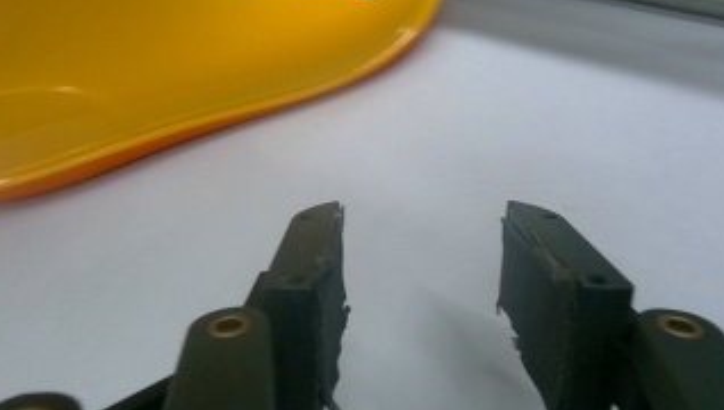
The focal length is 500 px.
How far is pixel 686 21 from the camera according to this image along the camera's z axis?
185mm

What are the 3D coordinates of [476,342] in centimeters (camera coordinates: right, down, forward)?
(3.0, 3.5, 12.6)

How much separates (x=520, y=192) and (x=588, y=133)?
0.111ft

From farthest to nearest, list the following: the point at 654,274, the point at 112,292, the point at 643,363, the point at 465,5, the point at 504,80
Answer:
1. the point at 465,5
2. the point at 504,80
3. the point at 112,292
4. the point at 654,274
5. the point at 643,363

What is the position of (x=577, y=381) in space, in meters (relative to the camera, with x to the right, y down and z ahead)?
(0.032, 0.026, 0.072)

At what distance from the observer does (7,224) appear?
0.591 feet

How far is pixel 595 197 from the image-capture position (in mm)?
146

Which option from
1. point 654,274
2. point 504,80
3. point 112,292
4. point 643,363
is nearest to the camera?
point 643,363

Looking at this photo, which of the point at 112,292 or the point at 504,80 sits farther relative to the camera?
the point at 504,80

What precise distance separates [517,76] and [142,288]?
14.8cm

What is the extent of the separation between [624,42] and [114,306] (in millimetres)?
200

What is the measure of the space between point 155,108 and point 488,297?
14.2 cm

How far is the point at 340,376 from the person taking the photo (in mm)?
126

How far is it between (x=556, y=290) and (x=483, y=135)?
0.337 ft

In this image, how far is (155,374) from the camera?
13.4 cm

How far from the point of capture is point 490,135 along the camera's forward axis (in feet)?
0.550

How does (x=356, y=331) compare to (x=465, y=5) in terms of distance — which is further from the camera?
(x=465, y=5)

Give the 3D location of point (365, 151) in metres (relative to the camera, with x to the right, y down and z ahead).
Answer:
(0.001, -0.019, 0.173)

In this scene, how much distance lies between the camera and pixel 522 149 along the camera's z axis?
16.2cm

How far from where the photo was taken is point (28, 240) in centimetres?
17.4

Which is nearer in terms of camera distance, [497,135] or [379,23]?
[497,135]

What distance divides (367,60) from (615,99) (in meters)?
0.091

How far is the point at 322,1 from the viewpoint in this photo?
0.201 meters
